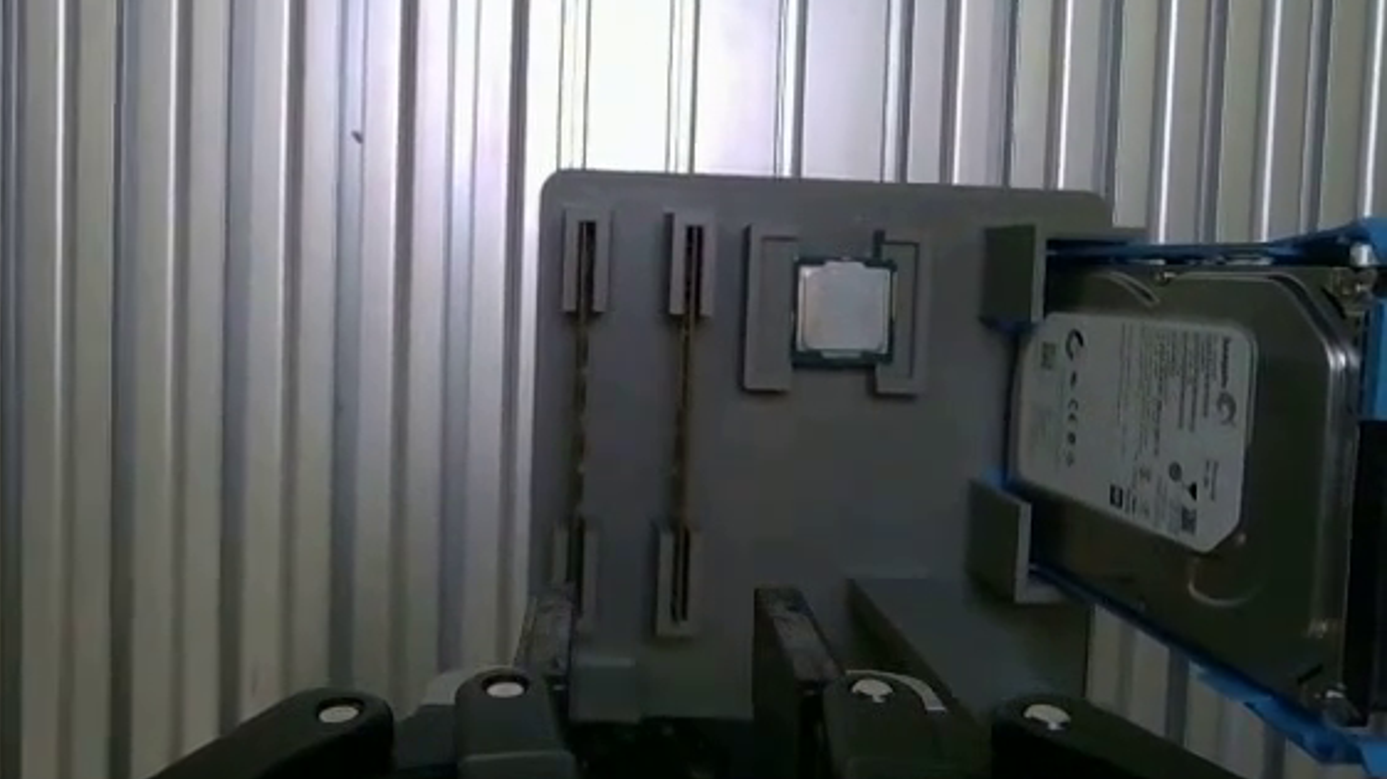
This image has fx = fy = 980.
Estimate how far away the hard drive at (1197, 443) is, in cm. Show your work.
Physical size ≈ 10.1 cm
Endpoints: (1197, 263), (1197, 654)
Size in the image = 654 - 263 = 391 px
Distance = focal length × physical size / size in the image = 980 × 10.1 / 391 = 25.3 cm
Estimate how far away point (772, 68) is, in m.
0.353
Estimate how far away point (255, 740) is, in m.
0.099
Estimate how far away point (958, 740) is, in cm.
11.1
